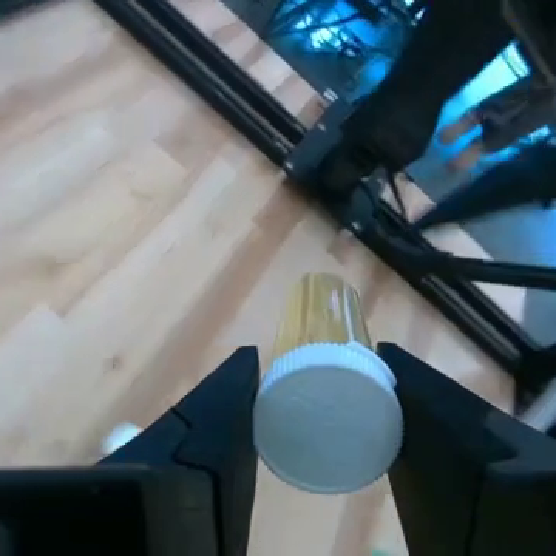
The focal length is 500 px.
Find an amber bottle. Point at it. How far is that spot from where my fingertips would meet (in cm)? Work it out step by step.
Where the fingertips would meet: at (312, 370), depth ≈ 11.0 cm
Amber bottle: at (323, 405), depth ≈ 8.4 cm
Ahead = object depth - fingertip depth = 8.4 - 11.0 = -2.6 cm
Right of the fingertips ≈ -0.1 cm
Down from the fingertips ≈ 0.1 cm
Distance = √(ahead² + right² + down²) = √((-2.6)² + (-0.1)² + 0.1²) = 2.6 cm
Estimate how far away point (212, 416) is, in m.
0.073
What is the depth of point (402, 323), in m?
0.598
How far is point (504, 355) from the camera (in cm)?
65.6
